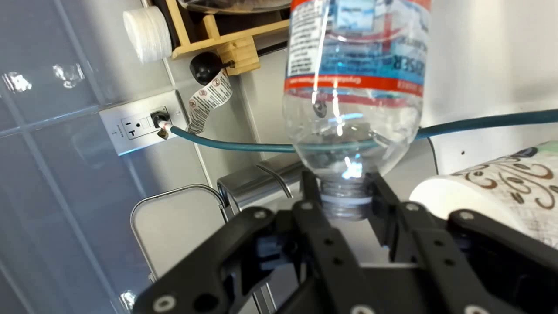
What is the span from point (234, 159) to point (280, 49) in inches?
7.77

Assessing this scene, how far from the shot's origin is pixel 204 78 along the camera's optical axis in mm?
447

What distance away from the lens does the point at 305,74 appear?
0.488ft

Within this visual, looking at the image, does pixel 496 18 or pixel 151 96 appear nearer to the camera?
pixel 496 18

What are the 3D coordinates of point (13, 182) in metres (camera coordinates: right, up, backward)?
(-0.362, -0.033, -0.433)

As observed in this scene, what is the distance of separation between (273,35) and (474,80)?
10.77 inches

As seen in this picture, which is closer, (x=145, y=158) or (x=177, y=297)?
(x=177, y=297)

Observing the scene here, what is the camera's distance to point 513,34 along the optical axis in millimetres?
223

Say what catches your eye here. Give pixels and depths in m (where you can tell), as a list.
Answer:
- clear plastic water bottle (353, 118)
- wall outlet (130, 128): 0.469 m
- teal cord (239, 147)

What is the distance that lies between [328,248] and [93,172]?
0.472 m

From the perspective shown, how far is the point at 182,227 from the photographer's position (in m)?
0.368

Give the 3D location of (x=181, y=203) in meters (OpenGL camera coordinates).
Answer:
(-0.113, -0.050, -0.360)

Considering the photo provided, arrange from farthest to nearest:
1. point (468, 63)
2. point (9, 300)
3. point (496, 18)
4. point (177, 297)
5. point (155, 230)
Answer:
point (9, 300)
point (155, 230)
point (468, 63)
point (496, 18)
point (177, 297)

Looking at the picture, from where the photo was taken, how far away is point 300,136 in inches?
6.32

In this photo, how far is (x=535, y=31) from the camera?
210 mm

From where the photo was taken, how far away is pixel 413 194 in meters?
0.211

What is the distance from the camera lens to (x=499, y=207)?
158 mm

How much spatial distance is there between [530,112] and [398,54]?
0.440ft
